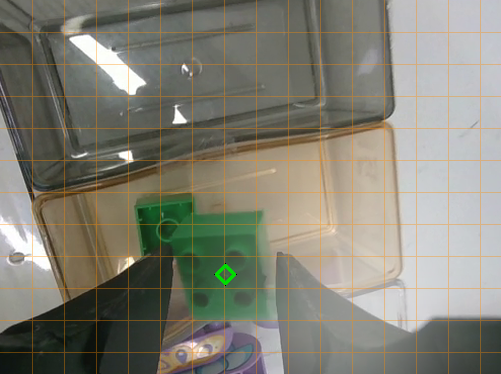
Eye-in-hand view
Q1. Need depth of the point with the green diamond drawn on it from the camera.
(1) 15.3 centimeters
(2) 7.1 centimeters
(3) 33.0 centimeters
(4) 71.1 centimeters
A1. (1) 15.3 centimeters

